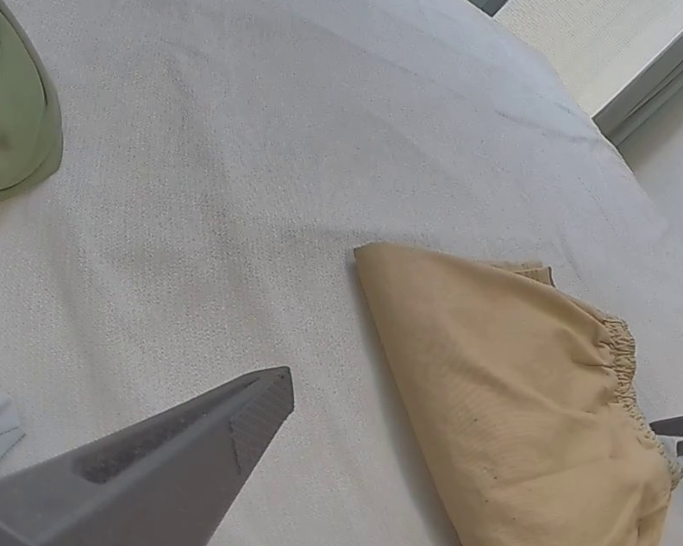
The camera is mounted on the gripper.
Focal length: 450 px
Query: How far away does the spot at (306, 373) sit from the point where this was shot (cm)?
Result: 25.2 centimetres
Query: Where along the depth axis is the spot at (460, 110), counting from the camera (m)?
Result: 0.574 metres
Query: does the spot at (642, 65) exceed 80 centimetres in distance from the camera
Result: Yes
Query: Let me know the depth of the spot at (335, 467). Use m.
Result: 0.231 metres
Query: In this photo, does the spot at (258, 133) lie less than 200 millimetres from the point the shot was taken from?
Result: No
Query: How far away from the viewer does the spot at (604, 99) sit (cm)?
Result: 174.3 centimetres
